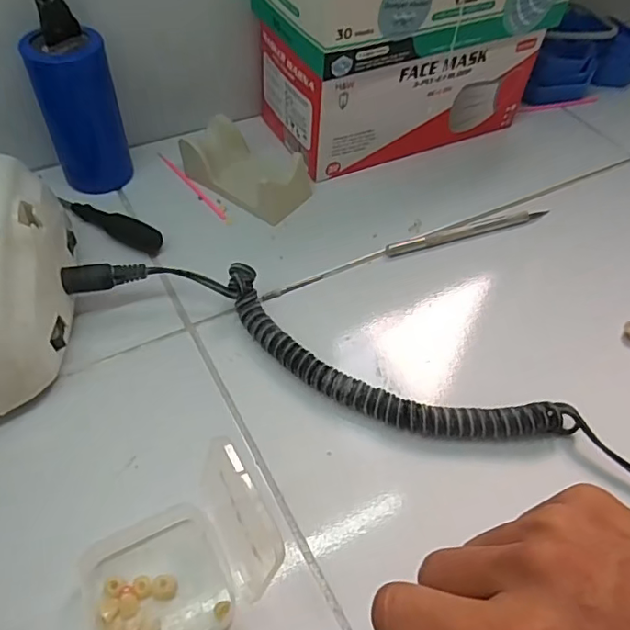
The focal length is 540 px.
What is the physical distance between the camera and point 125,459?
0.913 ft

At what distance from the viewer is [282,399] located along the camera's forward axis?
0.996ft

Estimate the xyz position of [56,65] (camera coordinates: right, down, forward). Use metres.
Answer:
(-0.158, -0.152, 0.332)

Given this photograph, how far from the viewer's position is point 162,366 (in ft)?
1.03

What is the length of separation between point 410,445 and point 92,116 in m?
0.29

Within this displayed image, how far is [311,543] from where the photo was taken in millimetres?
258

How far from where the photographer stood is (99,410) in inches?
11.60

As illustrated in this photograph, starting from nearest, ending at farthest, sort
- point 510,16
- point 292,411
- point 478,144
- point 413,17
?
point 292,411 → point 413,17 → point 510,16 → point 478,144

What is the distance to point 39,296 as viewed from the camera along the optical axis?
11.18 inches

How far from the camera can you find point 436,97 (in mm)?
405

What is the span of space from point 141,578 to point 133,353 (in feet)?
0.42

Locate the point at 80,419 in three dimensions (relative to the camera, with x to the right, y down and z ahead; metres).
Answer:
(-0.125, 0.056, 0.290)

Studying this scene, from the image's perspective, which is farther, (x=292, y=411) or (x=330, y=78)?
(x=330, y=78)

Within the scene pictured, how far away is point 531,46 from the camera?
41.7 cm

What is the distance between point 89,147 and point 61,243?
90 mm

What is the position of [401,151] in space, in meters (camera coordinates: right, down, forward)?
(0.069, -0.130, 0.432)

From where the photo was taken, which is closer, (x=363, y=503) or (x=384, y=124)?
(x=363, y=503)

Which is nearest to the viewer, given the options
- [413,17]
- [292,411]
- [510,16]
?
[292,411]

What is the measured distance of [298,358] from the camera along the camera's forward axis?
306 mm

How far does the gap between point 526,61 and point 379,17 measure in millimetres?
161

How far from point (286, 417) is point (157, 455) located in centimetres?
7.0

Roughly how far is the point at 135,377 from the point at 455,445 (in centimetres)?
18.2

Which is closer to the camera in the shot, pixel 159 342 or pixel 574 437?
pixel 574 437
